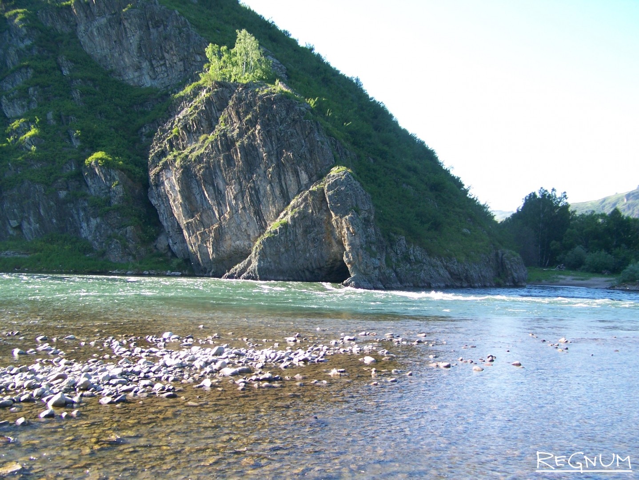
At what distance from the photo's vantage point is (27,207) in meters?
69.9

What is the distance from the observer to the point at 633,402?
1332 centimetres

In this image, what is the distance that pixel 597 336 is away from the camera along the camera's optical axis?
941 inches

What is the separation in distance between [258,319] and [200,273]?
38663mm

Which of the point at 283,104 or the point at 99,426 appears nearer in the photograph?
the point at 99,426

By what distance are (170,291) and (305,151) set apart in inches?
961

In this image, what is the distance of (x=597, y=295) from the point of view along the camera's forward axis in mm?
50219

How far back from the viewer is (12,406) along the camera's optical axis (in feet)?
36.4

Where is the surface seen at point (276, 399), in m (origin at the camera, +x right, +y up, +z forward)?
(-1.11, -4.09, 12.37)

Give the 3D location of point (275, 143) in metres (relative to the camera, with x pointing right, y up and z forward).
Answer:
(-5.15, 11.37, 56.91)

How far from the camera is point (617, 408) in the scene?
12.8m

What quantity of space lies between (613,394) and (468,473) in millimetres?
7677

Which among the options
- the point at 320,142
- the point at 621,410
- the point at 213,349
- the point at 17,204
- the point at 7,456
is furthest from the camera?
the point at 17,204

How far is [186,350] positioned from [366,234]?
114ft

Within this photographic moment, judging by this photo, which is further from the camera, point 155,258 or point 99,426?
point 155,258

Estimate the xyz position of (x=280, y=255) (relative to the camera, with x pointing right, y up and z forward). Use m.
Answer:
(-4.26, -1.68, 52.97)

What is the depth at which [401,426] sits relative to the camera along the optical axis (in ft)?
36.6

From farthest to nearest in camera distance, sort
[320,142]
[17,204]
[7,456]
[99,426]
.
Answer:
[17,204]
[320,142]
[99,426]
[7,456]

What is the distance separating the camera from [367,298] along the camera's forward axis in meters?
38.7

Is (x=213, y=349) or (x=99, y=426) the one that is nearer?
(x=99, y=426)

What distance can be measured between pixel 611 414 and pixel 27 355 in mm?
17409

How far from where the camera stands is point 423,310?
104 feet

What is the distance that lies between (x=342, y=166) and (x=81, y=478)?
4888cm
